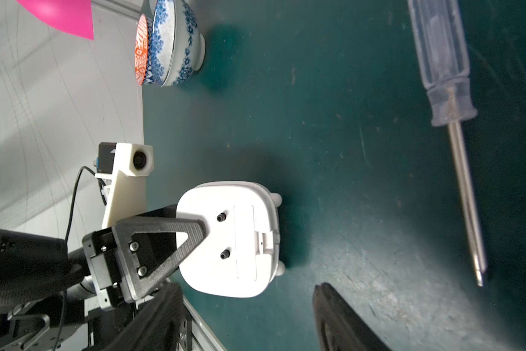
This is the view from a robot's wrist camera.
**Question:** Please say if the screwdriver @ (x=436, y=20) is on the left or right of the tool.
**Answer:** I'm going with right.

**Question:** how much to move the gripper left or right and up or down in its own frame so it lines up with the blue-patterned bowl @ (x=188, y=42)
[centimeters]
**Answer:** Shift 7.6 cm left and 11.8 cm up.

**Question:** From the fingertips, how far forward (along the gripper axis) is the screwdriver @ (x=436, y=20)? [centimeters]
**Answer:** The screwdriver @ (x=436, y=20): 7.4 cm.

